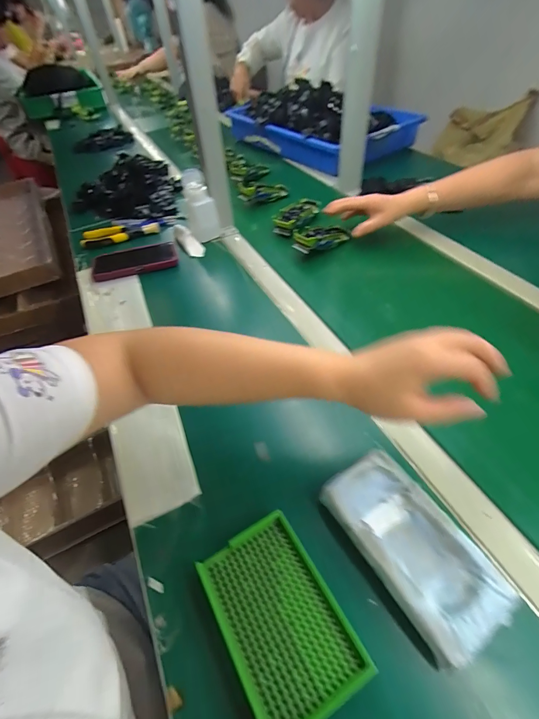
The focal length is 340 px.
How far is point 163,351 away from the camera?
322mm

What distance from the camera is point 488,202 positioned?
2.119 ft

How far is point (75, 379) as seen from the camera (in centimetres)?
27.1

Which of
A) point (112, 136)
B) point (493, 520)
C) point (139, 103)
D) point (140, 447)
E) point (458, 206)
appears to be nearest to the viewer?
point (493, 520)

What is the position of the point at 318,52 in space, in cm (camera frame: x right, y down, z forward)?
(17.0, -107.0, 118.8)

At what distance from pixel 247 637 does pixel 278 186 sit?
0.925m

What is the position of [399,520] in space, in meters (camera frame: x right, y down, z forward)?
(0.125, 0.155, 0.327)

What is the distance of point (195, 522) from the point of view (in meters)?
0.359

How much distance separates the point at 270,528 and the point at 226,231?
2.007ft

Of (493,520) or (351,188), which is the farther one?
(351,188)

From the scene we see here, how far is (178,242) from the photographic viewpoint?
0.717 meters

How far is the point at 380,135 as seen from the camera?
875 millimetres

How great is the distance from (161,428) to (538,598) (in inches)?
15.93

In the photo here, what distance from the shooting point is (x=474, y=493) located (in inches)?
13.82

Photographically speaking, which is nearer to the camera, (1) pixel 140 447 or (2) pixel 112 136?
(1) pixel 140 447

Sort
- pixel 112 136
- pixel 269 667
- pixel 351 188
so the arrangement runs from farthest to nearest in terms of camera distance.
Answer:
pixel 112 136, pixel 351 188, pixel 269 667

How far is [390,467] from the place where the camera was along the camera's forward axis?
350mm

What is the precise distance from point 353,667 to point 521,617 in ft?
0.486

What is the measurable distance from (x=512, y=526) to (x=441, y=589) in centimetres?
10.7

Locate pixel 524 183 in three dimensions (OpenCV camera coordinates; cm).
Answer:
(46.1, -31.8, 61.5)

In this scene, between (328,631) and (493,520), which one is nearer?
(328,631)

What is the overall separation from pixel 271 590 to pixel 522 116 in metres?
1.639

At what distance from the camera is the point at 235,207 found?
35.60 inches
